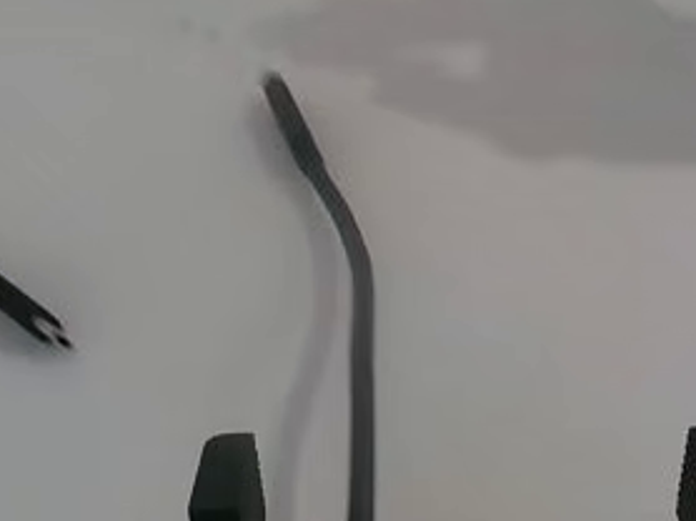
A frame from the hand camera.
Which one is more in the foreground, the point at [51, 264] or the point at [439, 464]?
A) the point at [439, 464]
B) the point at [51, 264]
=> A
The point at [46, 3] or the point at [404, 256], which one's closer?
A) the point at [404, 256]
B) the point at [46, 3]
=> A
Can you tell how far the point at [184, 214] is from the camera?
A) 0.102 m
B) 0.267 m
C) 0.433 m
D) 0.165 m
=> B
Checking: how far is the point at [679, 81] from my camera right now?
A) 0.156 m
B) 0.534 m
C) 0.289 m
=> C
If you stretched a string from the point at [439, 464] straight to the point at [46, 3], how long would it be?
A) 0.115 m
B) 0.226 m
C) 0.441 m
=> B
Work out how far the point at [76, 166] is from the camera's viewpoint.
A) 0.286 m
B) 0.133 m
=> A
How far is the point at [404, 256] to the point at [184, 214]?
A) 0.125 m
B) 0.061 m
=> B
